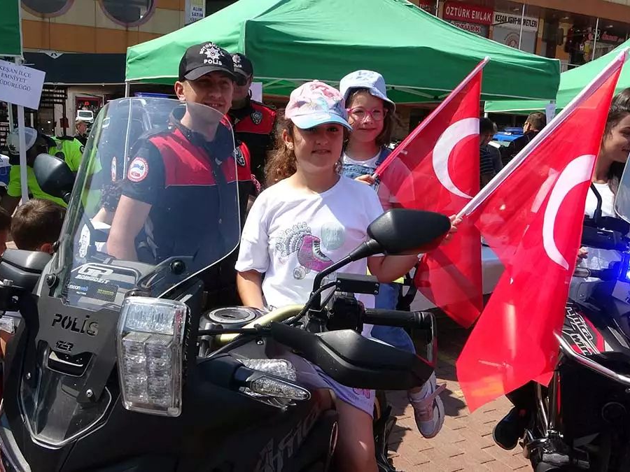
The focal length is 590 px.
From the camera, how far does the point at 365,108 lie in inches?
131

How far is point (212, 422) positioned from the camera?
4.51ft

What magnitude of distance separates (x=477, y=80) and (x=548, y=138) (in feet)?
3.05

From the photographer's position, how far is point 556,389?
2805mm

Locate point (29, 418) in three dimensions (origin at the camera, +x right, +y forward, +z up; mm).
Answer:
(-689, 1382, -442)

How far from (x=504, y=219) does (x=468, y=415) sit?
222cm

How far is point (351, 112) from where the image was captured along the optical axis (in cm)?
336

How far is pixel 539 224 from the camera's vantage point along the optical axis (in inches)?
97.1

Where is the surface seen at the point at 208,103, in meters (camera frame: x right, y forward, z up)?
(-0.53, 2.87, 0.65)

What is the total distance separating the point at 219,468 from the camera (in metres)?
1.41

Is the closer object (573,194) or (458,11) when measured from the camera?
(573,194)

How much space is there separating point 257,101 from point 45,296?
4.09 metres

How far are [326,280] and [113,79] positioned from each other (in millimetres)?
12631

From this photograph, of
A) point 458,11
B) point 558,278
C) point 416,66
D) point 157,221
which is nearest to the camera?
point 157,221

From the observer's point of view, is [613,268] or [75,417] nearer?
[75,417]

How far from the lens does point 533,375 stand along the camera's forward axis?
2.32 metres

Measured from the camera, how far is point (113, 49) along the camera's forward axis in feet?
54.1

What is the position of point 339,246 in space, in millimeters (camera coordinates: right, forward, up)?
(91, 2188, -39)

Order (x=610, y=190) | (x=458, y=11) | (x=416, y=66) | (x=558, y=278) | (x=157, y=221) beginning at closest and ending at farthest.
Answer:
1. (x=157, y=221)
2. (x=558, y=278)
3. (x=610, y=190)
4. (x=416, y=66)
5. (x=458, y=11)

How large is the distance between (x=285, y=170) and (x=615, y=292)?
4.98ft

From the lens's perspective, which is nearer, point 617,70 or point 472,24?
point 617,70

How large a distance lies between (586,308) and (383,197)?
1167 millimetres

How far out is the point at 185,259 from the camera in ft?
5.05
